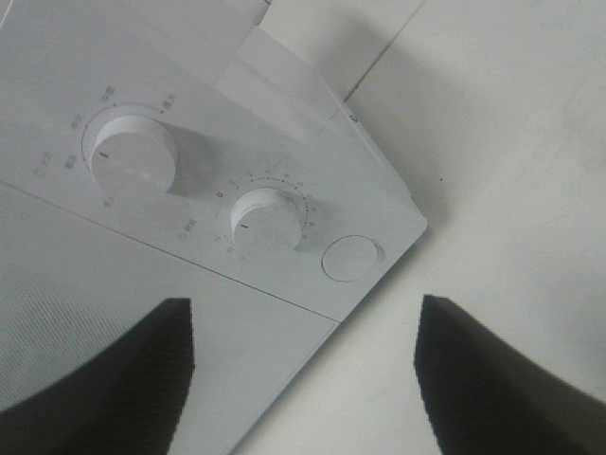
### What depth does the camera see the surface at (492, 182) at in inches? Round it. Format: JSON
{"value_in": 11}

### Range to the surface at (105, 65) in inches? Round it. Format: JSON
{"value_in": 8}

### Is the surface at (314, 211) further back in the scene than the surface at (475, 370)? Format: JSON
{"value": true}

### Estimate the distance between the camera and the surface at (570, 76). (Unit: inches) Round it. Format: JSON
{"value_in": 11}

